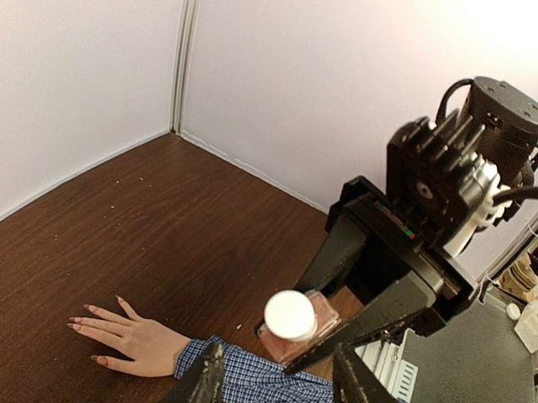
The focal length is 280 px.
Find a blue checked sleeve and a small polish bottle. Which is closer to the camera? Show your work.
Blue checked sleeve: at (256, 379), depth ≈ 31.8 cm
Small polish bottle: at (298, 318), depth ≈ 9.0 cm
Depths: 9.0 < 31.8
Answer: small polish bottle
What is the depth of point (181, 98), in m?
0.792
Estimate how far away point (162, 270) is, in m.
0.453
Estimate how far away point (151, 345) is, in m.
0.326
